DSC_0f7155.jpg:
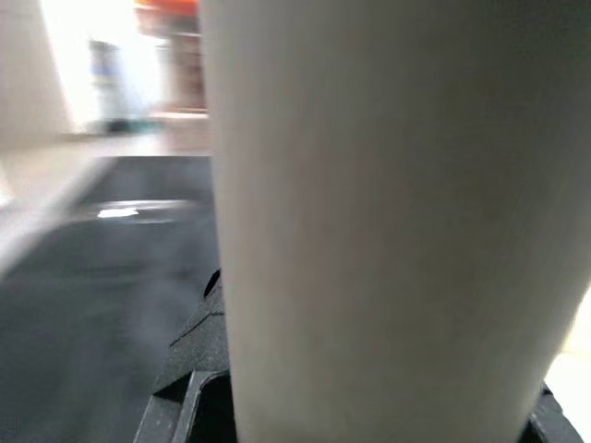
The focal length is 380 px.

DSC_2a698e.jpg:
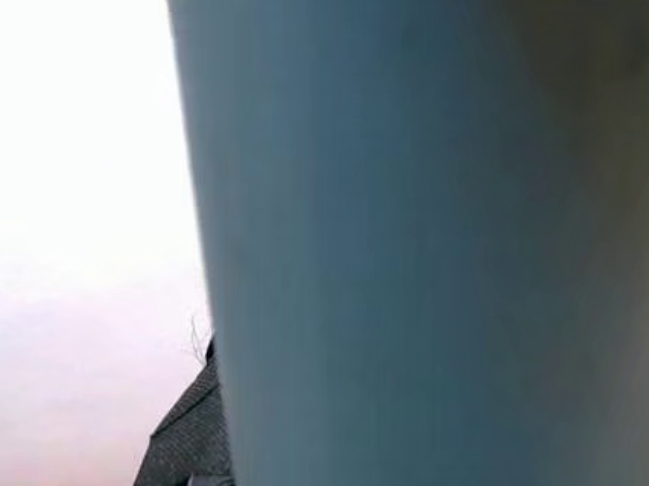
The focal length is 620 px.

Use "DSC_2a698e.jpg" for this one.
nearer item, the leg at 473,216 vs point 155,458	The leg at 473,216.
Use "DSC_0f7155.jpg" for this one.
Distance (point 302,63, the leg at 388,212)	2 cm.
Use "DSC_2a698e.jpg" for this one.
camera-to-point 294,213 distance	5 cm.
